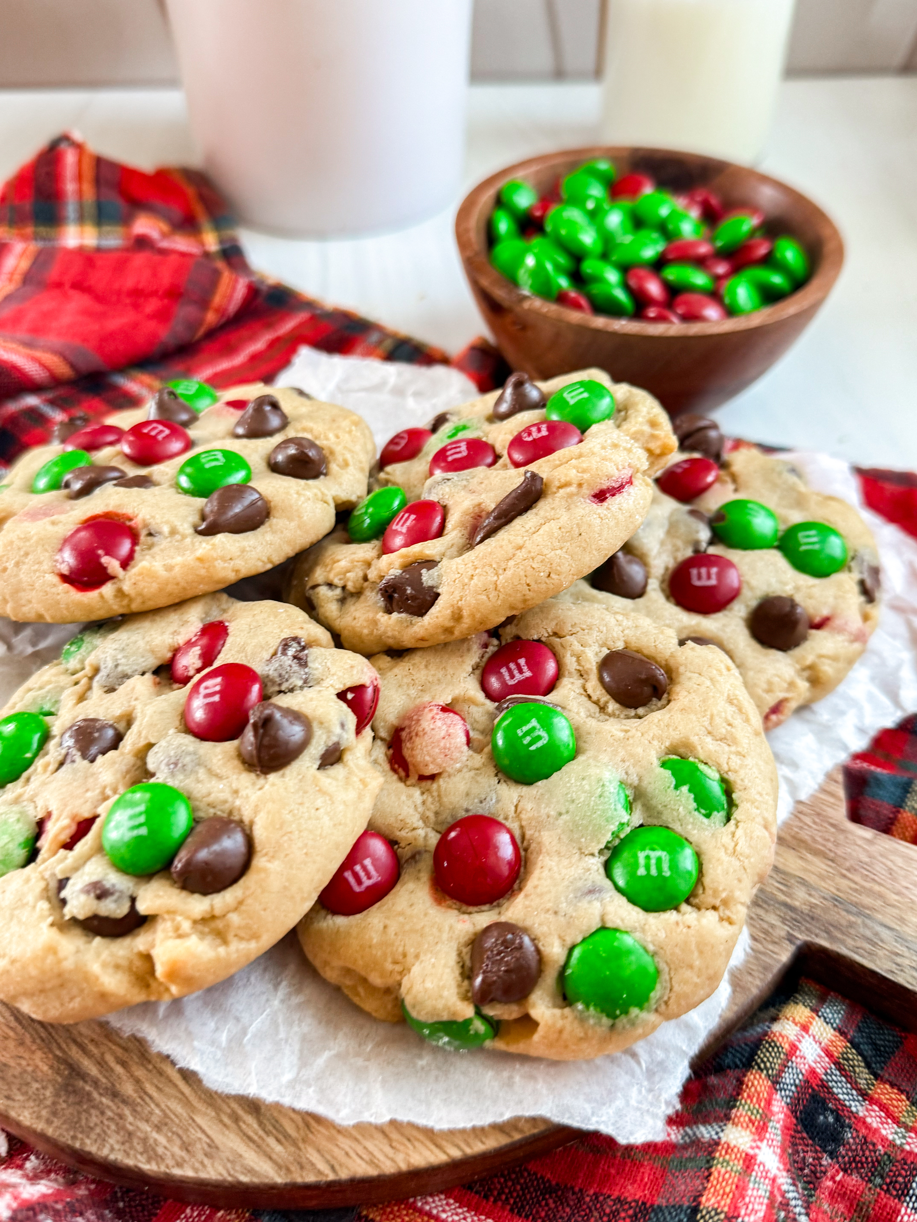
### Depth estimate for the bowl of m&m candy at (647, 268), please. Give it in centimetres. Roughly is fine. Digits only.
33

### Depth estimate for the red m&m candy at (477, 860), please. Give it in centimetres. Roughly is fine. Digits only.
21

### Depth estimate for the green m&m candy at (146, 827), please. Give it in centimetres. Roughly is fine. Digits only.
20

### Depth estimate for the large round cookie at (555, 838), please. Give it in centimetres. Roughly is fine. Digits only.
22

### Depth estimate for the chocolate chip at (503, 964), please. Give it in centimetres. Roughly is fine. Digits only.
20

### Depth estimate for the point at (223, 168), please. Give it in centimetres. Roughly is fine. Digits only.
40

